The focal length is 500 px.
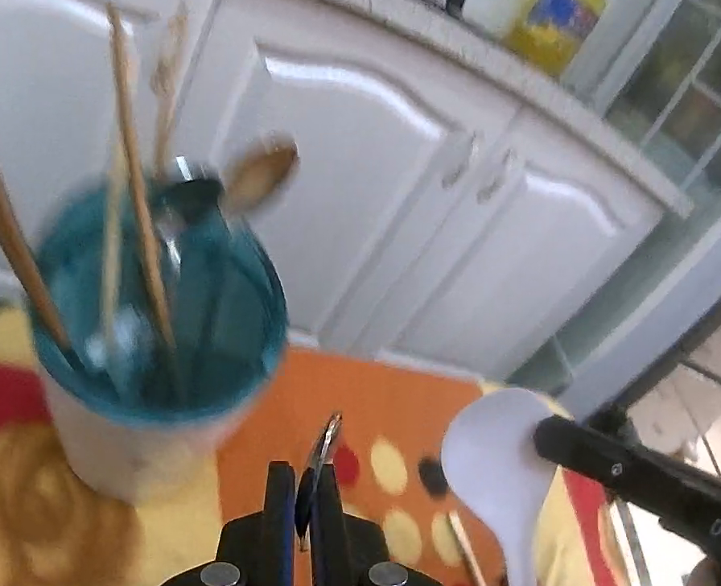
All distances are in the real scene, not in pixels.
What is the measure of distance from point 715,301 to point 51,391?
1019 millimetres

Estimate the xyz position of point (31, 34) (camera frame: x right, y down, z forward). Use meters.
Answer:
(-0.397, -0.352, 0.468)

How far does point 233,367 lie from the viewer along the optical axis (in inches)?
8.89

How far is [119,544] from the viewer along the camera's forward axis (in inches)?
8.73

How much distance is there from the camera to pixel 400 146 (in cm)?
70.6

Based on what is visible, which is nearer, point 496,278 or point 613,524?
point 613,524

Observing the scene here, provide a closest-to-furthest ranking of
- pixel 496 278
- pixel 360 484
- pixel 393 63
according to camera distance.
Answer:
1. pixel 360 484
2. pixel 393 63
3. pixel 496 278

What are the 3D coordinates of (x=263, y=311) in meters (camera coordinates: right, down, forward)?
(-0.047, 0.009, 0.239)

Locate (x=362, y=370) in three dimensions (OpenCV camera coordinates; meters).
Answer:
(0.002, 0.065, 0.413)

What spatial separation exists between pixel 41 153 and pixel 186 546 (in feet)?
2.010

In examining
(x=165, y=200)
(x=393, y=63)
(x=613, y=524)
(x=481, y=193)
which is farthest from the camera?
(x=481, y=193)

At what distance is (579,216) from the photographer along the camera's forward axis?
0.850 m

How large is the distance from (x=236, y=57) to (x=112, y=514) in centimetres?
54.5

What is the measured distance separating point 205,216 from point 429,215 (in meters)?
0.609

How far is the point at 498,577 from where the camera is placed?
0.325 meters

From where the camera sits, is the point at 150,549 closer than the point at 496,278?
Yes

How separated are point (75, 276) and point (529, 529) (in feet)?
0.797

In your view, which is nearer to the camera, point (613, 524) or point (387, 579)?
point (387, 579)

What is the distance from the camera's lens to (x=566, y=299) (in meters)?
1.018

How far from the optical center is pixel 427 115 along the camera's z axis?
0.675m

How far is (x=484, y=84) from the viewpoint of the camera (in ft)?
2.122

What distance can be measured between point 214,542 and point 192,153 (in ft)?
1.813

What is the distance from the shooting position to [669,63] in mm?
948
